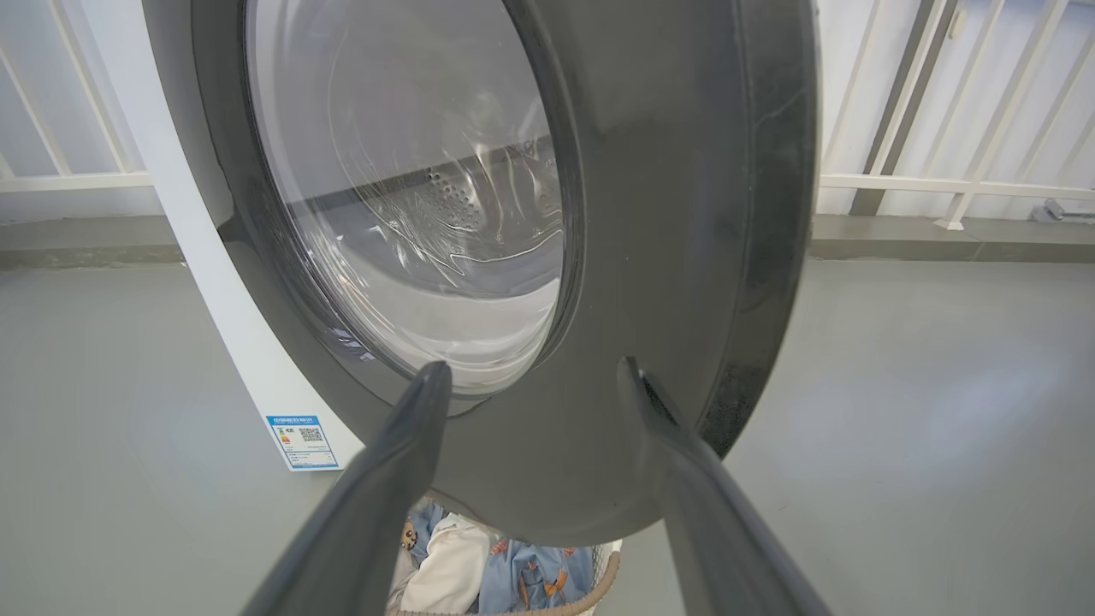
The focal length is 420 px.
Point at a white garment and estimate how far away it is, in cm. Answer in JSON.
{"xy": [442, 587], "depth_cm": 42.2}
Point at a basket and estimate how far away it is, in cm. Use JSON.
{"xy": [602, 576], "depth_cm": 38.3}
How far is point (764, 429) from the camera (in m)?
0.70
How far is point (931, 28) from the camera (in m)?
1.10
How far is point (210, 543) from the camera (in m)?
0.51
